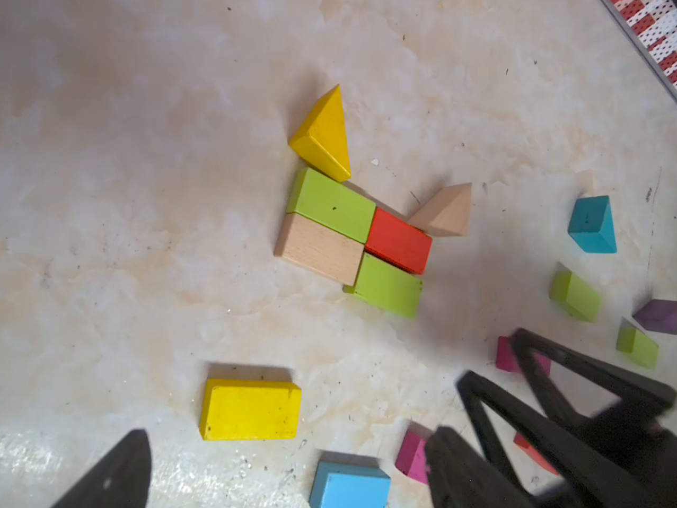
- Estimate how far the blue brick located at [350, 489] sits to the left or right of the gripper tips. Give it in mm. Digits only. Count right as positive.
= 42
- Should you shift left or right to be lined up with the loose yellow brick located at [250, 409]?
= left
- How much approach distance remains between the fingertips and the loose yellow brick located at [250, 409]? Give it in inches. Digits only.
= 3.6
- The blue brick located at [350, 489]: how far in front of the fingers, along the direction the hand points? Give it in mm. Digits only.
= 89
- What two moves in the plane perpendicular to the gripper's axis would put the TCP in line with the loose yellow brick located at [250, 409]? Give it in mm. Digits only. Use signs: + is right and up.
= [-24, -94]
